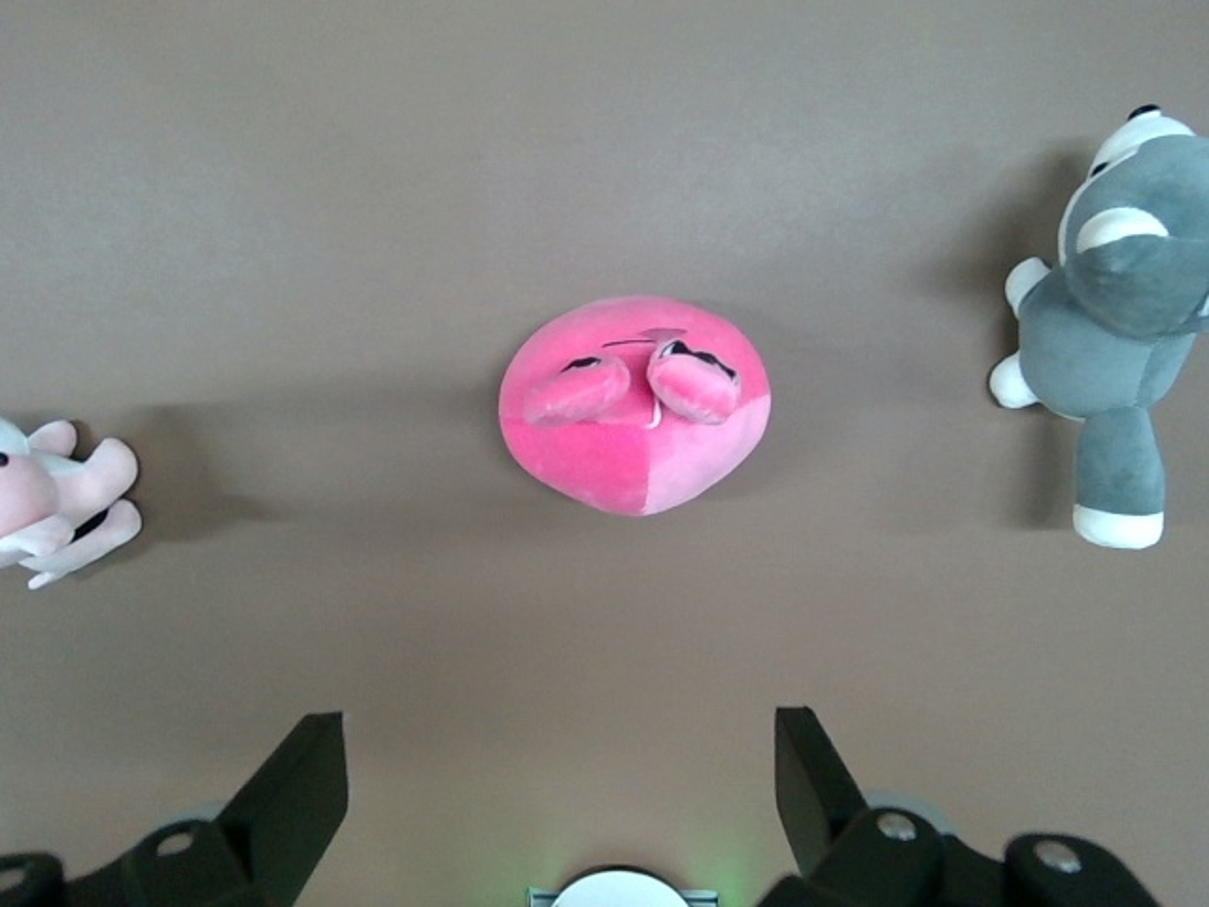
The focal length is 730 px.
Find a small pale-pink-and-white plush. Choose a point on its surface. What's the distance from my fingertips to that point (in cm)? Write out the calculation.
Where the fingertips would meet: at (560, 722), depth ≈ 16.4 cm
Small pale-pink-and-white plush: at (57, 501), depth ≈ 54.4 cm
Ahead = object depth - fingertip depth = 54.4 - 16.4 = 38.0 cm
Right of the fingertips ≈ -40.4 cm
Down from the fingertips ≈ -2.6 cm
Total distance = sqrt(ahead^2 + right^2 + down^2) = sqrt(38.0^2 + (-40.4)^2 + (-2.6)^2) = 55.5 cm
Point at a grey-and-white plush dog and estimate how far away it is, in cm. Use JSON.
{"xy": [1115, 301], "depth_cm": 42.9}
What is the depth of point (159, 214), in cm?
57.2
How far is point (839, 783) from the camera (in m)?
0.118
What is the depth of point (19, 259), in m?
0.586
